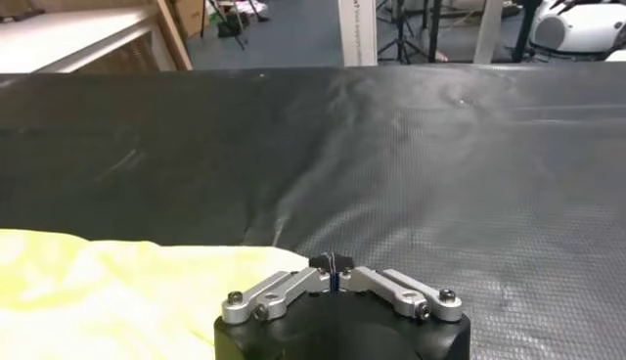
Relative to the camera, the spot at x=482, y=58 is deeper than the spot at x=353, y=32 by 21 centimetres.
The camera sees the spot at x=165, y=14 at a depth of 112 centimetres.
The spot at x=132, y=25 is at a depth of 103 centimetres.
The spot at x=372, y=64 and the spot at x=132, y=25 are 80 centimetres apart.
The range from the camera to the spot at x=366, y=59 is 112 centimetres.
The z-distance from the camera to the spot at x=354, y=19 is 104 centimetres.
The range from the camera to the spot at x=372, y=64 is 112 centimetres.
